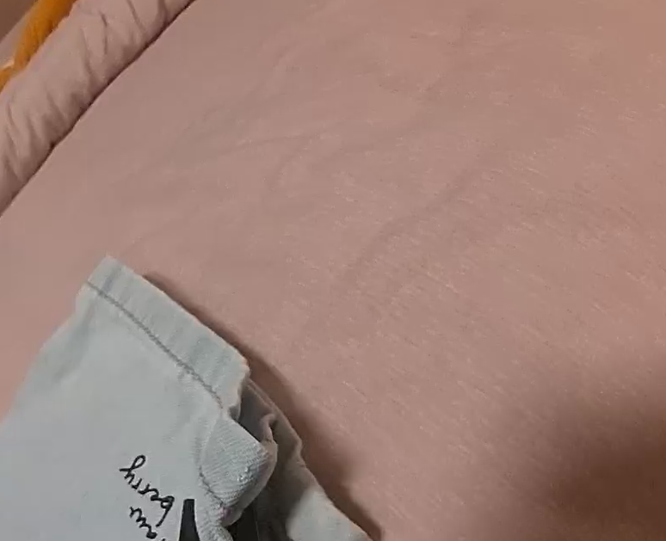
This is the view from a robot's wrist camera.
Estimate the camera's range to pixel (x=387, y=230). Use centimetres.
Approximately 14.1 centimetres

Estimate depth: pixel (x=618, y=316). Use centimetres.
Approximately 9.7 centimetres

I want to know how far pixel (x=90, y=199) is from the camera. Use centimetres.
Approximately 29.0 centimetres

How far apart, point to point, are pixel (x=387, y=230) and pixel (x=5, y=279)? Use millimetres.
Approximately 290 millimetres

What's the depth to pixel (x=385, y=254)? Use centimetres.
Approximately 13.7 centimetres

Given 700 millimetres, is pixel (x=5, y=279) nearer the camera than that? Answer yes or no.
Yes

